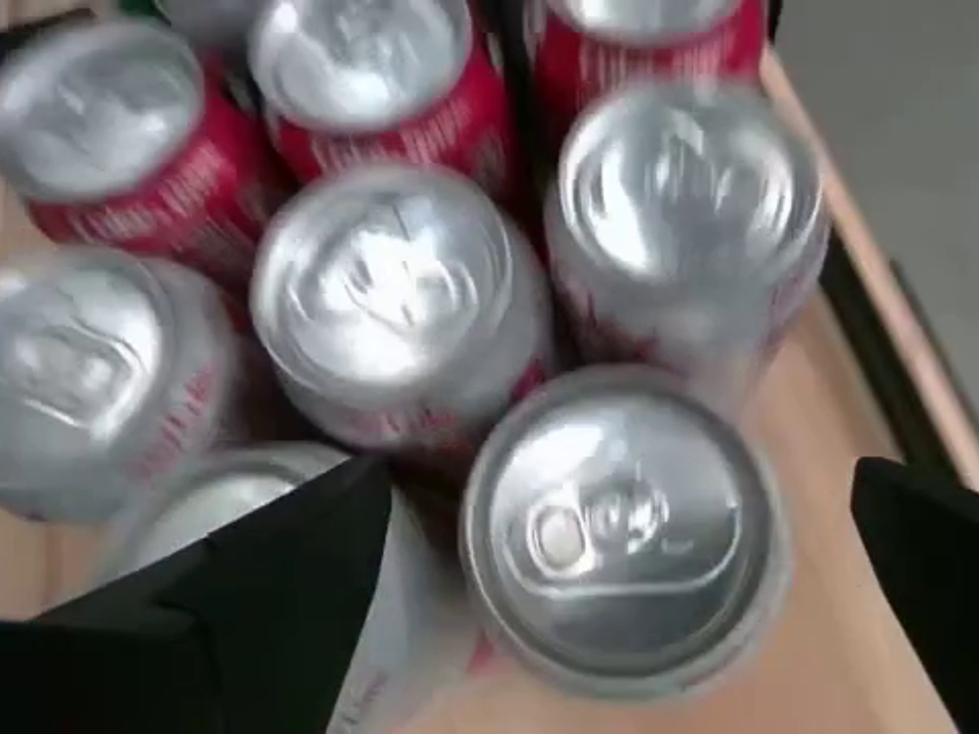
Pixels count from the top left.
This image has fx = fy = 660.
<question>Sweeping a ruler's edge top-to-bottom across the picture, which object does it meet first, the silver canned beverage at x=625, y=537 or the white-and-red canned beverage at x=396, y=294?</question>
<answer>the white-and-red canned beverage</answer>
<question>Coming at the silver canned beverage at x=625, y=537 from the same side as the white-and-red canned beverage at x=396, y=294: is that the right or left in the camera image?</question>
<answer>left</answer>
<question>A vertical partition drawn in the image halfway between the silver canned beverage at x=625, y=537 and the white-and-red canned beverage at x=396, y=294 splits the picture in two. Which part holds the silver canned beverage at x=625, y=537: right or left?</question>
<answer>right</answer>
